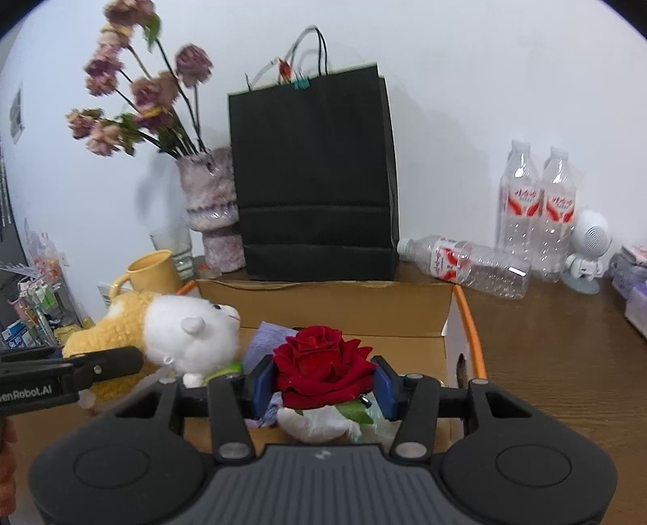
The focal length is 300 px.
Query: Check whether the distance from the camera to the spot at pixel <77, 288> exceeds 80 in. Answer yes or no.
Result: no
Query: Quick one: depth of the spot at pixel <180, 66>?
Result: I'd estimate 31.5 cm.
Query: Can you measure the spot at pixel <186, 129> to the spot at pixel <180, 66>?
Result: Roughly 17.8 cm in a straight line.
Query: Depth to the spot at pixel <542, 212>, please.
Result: Approximately 36.8 cm.
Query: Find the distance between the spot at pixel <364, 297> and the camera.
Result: About 33.0 cm from the camera.
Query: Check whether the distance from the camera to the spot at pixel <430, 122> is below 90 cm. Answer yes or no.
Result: yes
